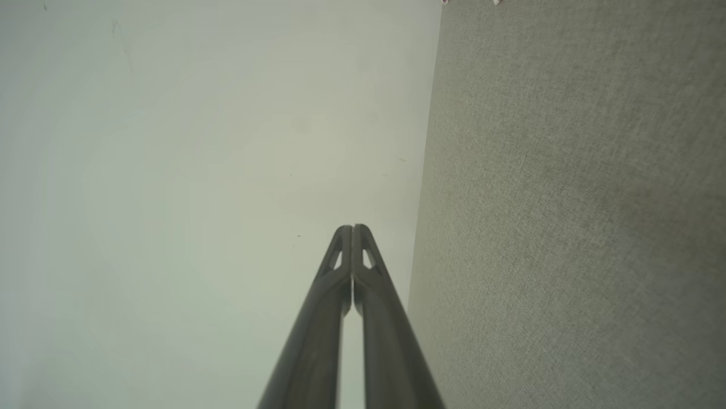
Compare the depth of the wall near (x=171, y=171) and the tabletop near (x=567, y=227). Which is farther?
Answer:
wall
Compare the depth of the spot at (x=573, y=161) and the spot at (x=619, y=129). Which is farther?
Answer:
spot at (x=573, y=161)
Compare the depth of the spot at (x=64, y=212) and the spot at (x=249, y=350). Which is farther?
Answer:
spot at (x=249, y=350)
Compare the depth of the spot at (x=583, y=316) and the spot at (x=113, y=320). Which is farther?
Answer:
spot at (x=113, y=320)
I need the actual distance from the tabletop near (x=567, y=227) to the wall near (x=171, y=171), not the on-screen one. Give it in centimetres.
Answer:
61.1
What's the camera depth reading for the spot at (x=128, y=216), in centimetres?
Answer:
54.9
